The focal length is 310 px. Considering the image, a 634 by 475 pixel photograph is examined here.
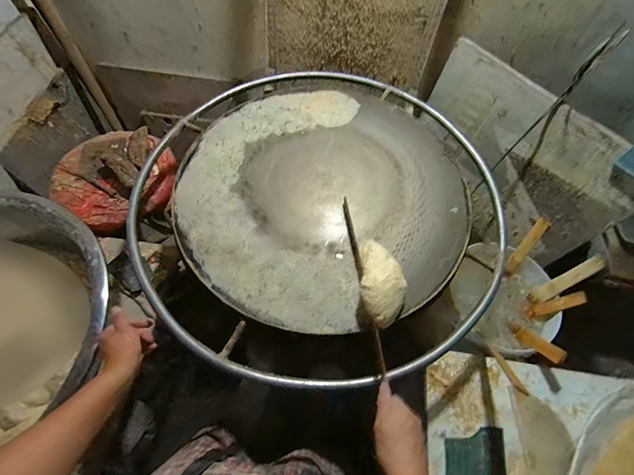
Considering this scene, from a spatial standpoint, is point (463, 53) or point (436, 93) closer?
point (463, 53)

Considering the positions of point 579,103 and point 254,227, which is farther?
point 579,103

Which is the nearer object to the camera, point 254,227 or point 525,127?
point 254,227

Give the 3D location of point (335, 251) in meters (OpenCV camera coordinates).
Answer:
(0.036, 0.029, 0.607)

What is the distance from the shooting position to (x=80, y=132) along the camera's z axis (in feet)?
3.525

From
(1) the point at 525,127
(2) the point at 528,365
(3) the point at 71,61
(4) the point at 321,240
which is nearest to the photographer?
(4) the point at 321,240

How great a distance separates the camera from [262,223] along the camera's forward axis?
62.6 centimetres

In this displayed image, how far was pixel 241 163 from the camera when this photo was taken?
2.301 feet

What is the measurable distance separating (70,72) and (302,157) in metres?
0.925

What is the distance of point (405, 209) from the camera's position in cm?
66.1

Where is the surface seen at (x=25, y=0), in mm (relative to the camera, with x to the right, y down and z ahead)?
(-828, -673, 872)

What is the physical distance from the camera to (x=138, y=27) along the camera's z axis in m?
0.975

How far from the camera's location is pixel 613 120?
40.86 inches

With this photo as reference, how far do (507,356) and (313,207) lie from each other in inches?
22.09

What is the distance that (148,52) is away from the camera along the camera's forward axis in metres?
1.047

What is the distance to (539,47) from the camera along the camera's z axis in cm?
87.4

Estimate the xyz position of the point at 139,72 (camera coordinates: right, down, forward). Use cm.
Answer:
(-62.7, -58.5, 108.8)

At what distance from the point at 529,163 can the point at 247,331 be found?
0.905 meters

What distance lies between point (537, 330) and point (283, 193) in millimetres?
708

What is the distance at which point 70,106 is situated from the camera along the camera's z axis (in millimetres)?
1026

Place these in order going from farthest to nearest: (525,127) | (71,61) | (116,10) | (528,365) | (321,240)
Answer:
(71,61)
(116,10)
(525,127)
(528,365)
(321,240)

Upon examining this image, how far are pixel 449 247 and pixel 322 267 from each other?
0.869 ft

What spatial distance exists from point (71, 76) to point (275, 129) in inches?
32.79
